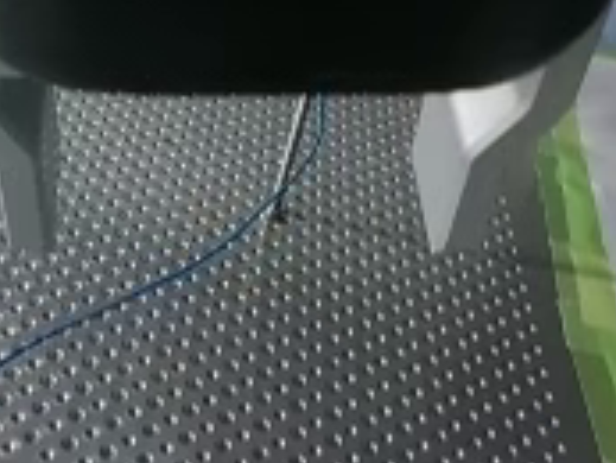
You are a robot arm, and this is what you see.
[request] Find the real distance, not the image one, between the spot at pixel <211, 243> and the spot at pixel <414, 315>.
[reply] 13.7 cm
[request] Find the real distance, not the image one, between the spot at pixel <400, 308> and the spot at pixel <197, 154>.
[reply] 19.2 cm
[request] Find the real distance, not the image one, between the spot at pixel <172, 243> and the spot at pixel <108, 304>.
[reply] 7.6 cm
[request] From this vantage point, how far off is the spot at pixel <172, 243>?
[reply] 70.1 cm
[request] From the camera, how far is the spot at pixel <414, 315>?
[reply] 70.6 cm
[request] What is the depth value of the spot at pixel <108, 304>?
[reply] 64.1 cm
